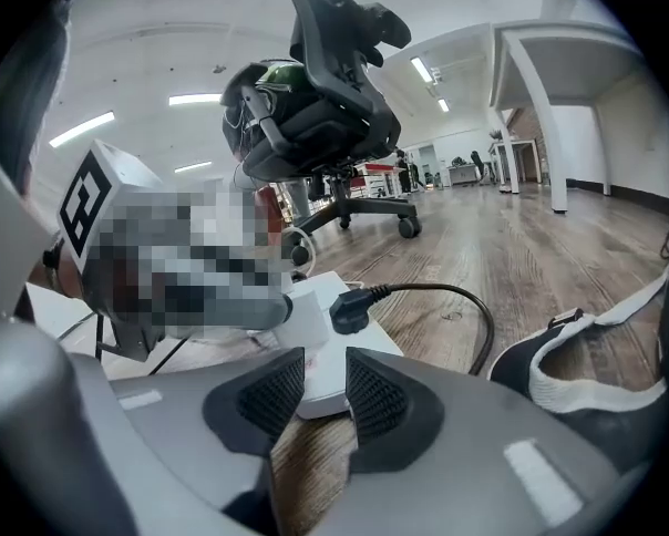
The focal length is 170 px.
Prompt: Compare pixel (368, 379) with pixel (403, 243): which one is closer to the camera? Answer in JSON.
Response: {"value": "pixel (368, 379)"}

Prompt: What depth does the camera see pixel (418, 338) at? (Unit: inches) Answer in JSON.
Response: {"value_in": 6.0}

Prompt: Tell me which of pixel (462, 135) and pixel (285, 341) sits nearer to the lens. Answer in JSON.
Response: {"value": "pixel (285, 341)"}

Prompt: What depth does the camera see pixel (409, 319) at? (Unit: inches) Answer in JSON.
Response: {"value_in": 7.2}

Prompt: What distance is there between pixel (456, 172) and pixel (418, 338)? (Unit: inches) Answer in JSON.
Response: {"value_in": 251.8}

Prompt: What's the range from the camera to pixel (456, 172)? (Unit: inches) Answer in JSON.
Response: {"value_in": 165.8}

